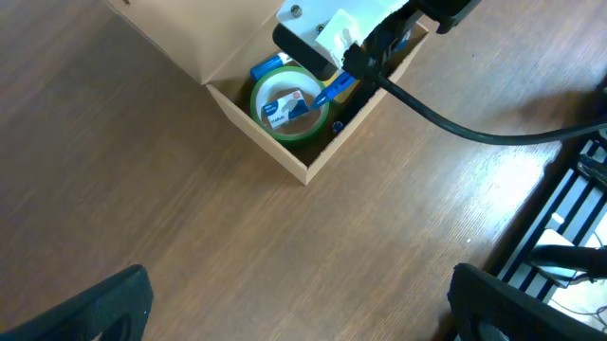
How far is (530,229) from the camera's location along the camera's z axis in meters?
0.355

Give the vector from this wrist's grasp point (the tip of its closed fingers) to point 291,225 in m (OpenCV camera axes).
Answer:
(-0.014, 0.033, 0.281)

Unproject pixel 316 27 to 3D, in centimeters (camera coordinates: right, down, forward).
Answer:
(0.7, -8.1, 17.4)

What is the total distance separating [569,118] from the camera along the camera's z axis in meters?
0.396

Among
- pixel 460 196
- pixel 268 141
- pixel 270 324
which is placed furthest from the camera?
pixel 460 196

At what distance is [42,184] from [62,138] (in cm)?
6.2

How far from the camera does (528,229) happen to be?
0.356 meters

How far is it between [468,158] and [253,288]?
0.310m

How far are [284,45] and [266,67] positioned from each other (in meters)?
0.182

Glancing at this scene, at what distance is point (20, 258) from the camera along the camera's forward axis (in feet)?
1.222

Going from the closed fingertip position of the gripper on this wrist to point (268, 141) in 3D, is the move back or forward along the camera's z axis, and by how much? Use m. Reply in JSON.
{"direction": "forward", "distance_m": 0.207}

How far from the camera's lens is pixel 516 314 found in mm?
67

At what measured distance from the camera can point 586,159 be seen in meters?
0.362

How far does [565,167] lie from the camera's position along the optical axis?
0.375 meters

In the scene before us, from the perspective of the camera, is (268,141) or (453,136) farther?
(453,136)

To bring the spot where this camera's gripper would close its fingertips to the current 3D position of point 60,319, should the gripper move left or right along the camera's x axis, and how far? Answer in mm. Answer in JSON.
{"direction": "left", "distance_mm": 49}

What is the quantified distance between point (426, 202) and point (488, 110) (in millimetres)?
150

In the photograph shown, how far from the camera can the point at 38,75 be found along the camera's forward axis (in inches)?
16.23

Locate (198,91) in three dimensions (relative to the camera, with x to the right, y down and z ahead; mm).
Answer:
(-140, -106, 406)

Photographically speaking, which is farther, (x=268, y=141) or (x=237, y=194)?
(x=237, y=194)

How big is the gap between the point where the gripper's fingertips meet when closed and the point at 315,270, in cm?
28.5

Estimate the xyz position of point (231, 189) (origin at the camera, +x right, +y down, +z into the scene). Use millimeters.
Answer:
(-90, 23, 384)

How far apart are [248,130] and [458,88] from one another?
27.9 centimetres

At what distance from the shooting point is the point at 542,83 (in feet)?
1.327

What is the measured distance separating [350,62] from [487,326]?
150mm

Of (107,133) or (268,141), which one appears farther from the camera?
(107,133)

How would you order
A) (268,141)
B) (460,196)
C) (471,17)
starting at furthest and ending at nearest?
(471,17), (460,196), (268,141)
